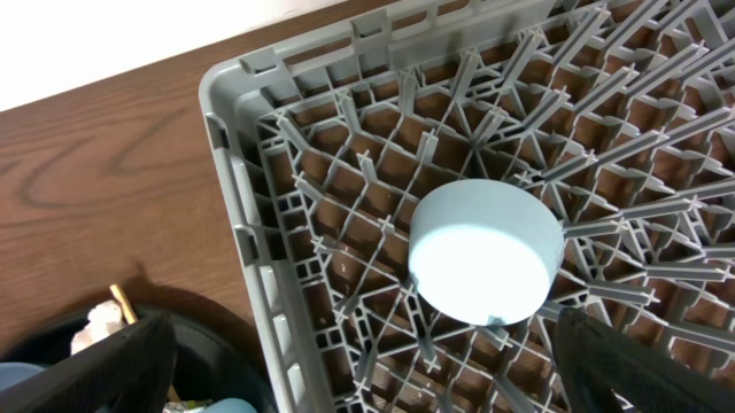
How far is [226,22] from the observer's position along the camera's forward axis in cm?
39.5

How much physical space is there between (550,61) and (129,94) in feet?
1.478

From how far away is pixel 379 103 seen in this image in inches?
14.66

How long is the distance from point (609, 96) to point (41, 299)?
1.970 ft

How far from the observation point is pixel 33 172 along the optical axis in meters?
0.412

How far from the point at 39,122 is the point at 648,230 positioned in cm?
64.5

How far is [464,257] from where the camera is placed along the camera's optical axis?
257mm

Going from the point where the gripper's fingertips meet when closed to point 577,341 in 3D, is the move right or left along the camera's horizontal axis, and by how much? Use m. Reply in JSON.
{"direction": "right", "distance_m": 0.048}

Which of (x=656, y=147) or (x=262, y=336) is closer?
(x=262, y=336)

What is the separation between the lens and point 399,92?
0.346 meters

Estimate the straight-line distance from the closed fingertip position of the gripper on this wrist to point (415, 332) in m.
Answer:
0.258

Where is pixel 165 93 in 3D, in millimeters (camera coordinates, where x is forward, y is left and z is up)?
(412, 221, 124)

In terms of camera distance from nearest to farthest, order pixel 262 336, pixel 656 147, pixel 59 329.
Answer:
1. pixel 262 336
2. pixel 656 147
3. pixel 59 329

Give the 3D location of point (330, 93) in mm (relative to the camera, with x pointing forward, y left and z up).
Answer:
(374, 34, 112)

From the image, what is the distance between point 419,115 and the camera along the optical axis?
0.376 m

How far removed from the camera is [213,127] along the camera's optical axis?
0.966 ft

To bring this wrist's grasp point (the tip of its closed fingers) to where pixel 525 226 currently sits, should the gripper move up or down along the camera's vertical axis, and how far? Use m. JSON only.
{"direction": "up", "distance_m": 0.020}

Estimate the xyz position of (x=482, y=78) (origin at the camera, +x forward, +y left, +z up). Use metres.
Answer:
(0.369, -0.118, 0.125)

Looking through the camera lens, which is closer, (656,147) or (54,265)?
(656,147)

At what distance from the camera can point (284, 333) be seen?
29.1 centimetres

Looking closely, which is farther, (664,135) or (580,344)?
(664,135)

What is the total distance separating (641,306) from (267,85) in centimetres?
38.1

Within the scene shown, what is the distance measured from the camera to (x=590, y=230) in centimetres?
32.8

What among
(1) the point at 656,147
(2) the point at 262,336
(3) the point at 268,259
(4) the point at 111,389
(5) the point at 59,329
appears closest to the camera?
(4) the point at 111,389

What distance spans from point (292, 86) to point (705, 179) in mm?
396

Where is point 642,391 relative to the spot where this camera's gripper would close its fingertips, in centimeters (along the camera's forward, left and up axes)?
(-2.9, -5.0, 0.1)

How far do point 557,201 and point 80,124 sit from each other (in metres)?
0.511
